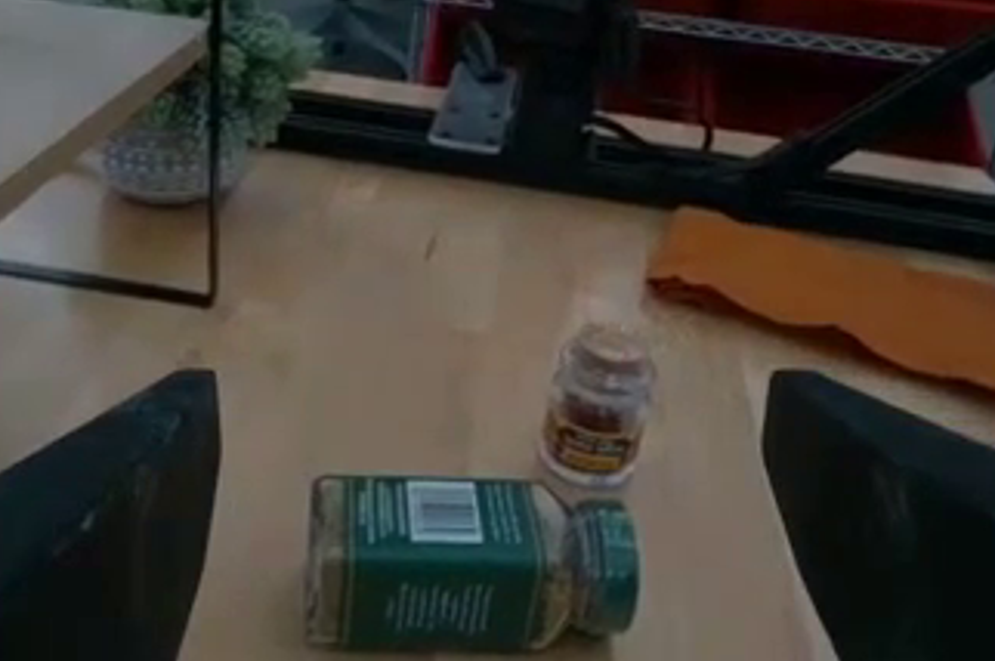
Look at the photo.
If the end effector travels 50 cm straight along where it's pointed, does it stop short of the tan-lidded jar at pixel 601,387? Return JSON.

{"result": false}

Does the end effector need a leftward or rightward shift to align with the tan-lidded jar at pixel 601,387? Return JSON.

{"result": "right"}

